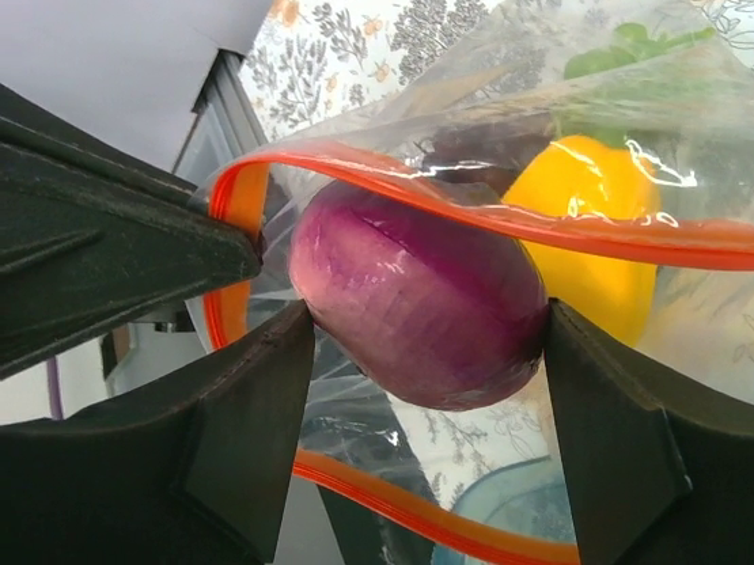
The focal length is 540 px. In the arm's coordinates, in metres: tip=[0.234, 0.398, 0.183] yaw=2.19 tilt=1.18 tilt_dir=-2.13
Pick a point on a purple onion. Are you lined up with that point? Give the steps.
Purple onion: at (432, 300)
Where the gripper would land if lowered vertically: (430, 313)
Gap right in the image ≈ 0.021 m
Gap up in the image ≈ 0.002 m
Image right, in the arm's axes = (cos(yaw), sin(yaw)) = (cos(2.19), sin(2.19)) = (-0.580, 0.814)
Image up, in the arm's axes = (-sin(yaw), cos(yaw)) = (-0.814, -0.580)
Move = gap right × image right + gap up × image up = 0.021 × (-0.580, 0.814) + 0.002 × (-0.814, -0.580) = (-0.014, 0.016) m
Target = tip + move = (0.234, 0.398) + (-0.014, 0.016) = (0.220, 0.414) m
Length of the move = √((-0.014)² + 0.016²) = 0.021 m
Lined up (within 0.02 m)? 0.021 ≥ 0.02, so no
